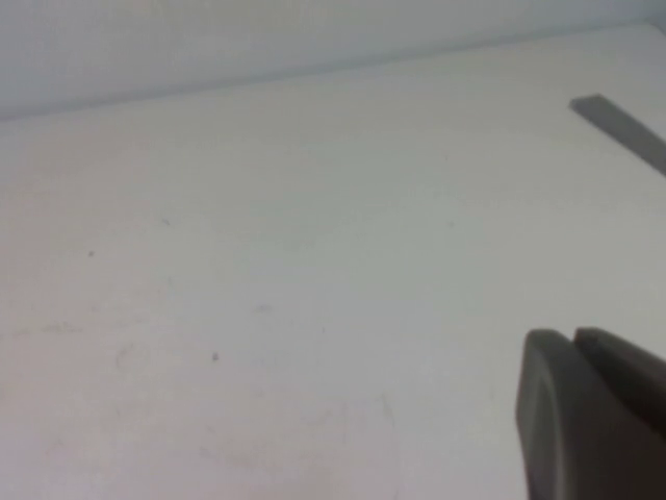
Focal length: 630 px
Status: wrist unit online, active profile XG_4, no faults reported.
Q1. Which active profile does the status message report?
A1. The active profile is XG_4.

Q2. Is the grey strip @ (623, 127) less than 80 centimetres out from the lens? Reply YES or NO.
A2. YES.

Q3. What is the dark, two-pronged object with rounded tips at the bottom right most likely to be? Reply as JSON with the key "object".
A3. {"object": "gripper"}

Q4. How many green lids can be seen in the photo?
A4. There are no green lids in the photo.

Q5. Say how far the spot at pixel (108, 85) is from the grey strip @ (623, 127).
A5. ~45.1 centimetres.

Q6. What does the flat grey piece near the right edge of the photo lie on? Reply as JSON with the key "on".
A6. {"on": "a white surface"}

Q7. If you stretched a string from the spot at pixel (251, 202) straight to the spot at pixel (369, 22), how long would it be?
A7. ~24.1 centimetres.

